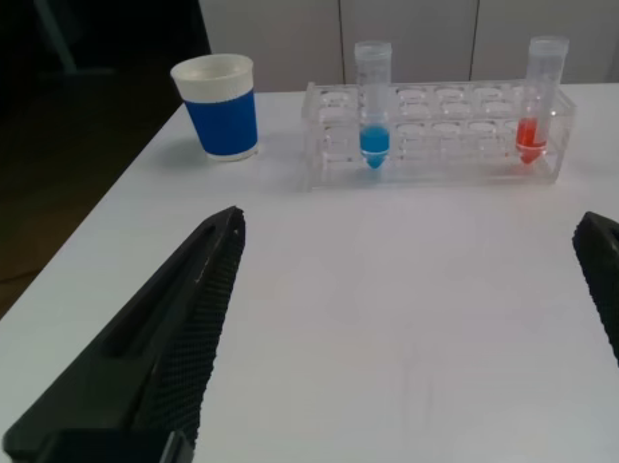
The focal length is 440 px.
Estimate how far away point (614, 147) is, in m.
0.46
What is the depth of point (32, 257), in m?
1.55
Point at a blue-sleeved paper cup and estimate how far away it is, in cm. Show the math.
Pixel: (225, 129)
Endpoints: (210, 56), (217, 158)
Size in the image = √((217 - 210)² + (158 - 56)²) = 102 px
Actual size ≈ 10.6 cm
Distance from the camera = focal length · actual size / size in the image = 440 · 10.6 / 102 = 45.7 cm
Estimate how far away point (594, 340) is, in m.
0.28
